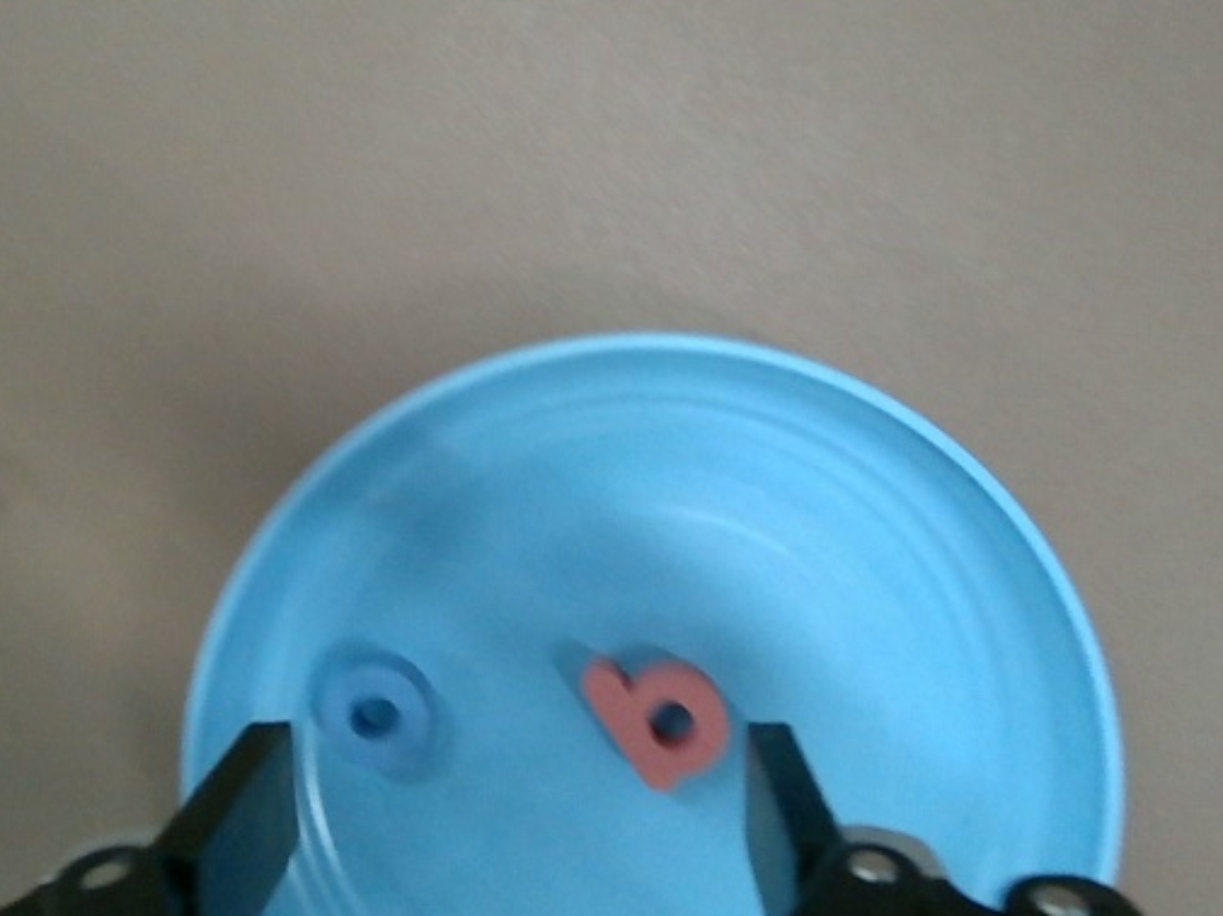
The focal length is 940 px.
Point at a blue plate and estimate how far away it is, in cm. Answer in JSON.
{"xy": [720, 505], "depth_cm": 21.3}
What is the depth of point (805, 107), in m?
0.21
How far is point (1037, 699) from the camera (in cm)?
20.4
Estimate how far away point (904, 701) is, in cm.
21.5
